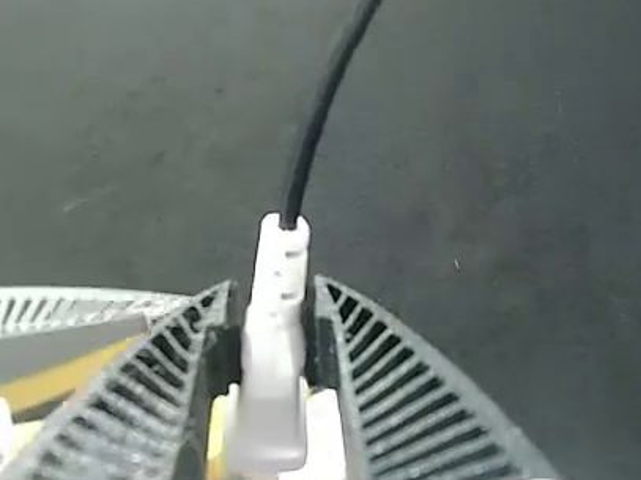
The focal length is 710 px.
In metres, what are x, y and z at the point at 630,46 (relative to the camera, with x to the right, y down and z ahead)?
(0.140, -0.088, 0.319)

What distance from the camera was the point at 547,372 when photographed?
9.67 inches

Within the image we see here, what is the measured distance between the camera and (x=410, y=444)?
0.09m

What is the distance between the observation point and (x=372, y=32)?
375 mm

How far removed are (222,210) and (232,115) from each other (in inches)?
2.49

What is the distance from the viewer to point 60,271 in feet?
1.10

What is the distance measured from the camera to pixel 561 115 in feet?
1.01

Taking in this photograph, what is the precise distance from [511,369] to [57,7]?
0.40 metres

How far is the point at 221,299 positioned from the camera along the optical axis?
0.402ft

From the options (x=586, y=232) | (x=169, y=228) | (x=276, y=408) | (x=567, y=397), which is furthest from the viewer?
(x=169, y=228)

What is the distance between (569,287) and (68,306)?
0.571 feet

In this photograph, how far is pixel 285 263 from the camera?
0.421 feet

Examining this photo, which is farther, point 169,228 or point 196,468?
point 169,228

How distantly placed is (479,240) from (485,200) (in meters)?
0.02

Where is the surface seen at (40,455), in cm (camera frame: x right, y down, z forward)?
(-3.3, 2.5, 8.7)

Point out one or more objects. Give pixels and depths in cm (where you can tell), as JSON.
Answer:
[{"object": "black cable", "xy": [359, 27]}, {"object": "white two-prong plug", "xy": [270, 364], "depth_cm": 12.6}]

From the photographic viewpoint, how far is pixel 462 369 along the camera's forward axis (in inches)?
10.02

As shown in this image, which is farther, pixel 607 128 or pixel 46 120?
pixel 46 120
